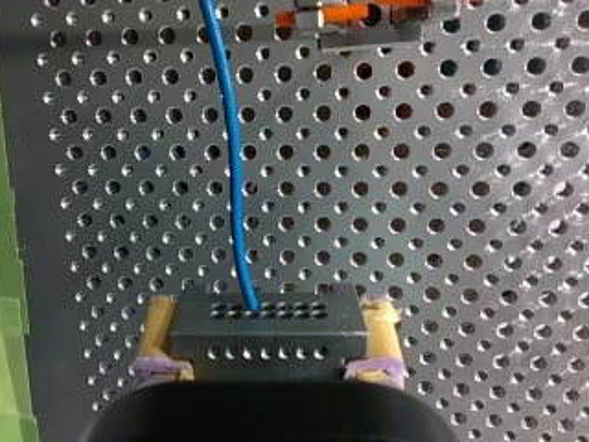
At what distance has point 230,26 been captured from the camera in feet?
0.91

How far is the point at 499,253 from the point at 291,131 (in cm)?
12.7

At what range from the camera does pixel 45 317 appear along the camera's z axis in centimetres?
34.2

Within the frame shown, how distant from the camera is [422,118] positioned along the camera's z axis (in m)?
0.28

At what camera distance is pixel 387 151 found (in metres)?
0.29

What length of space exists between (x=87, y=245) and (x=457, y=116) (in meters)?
0.22

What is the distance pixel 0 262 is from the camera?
0.33 meters

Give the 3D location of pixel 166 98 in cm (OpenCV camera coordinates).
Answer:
(-6.8, -6.5, 29.2)

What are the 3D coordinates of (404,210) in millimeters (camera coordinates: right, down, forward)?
(58, -5, 299)

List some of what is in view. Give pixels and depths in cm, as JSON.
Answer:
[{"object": "perforated bench", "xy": [442, 229], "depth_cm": 30.1}]

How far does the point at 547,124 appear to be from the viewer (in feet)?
0.92

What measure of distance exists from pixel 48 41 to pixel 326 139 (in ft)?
0.51

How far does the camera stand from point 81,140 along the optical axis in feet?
1.00

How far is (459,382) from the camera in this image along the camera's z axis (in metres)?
0.33
